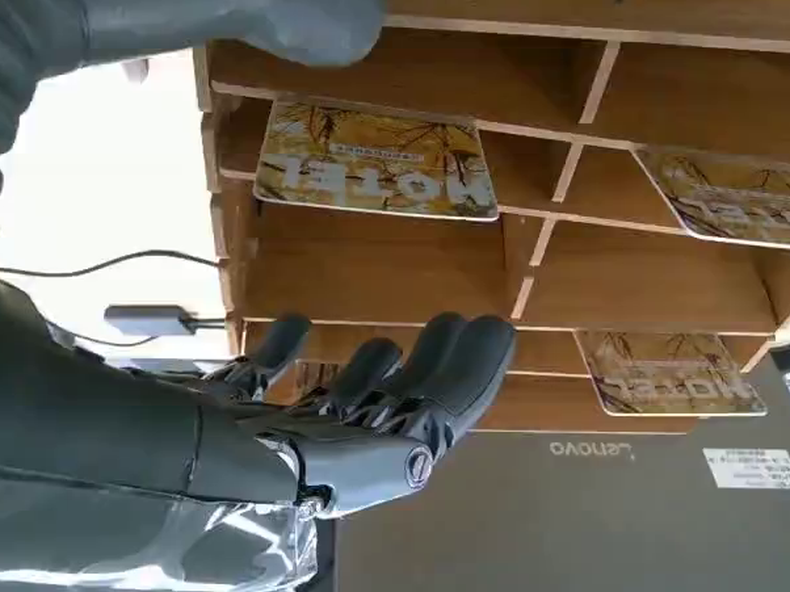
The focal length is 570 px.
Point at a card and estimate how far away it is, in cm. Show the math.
Position in the image: (348, 160)
Edge pixels: (263, 149), (489, 173)
Size in pixels = √((489 - 263)² + (173 - 149)²) = 227 px
Real size ≈ 5.2 cm
Depth = focal length × real size / size in pixels = 570 × 5.2 / 227 = 13.1 cm
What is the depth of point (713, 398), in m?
0.17
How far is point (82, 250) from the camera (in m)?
0.40
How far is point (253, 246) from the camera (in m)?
0.21
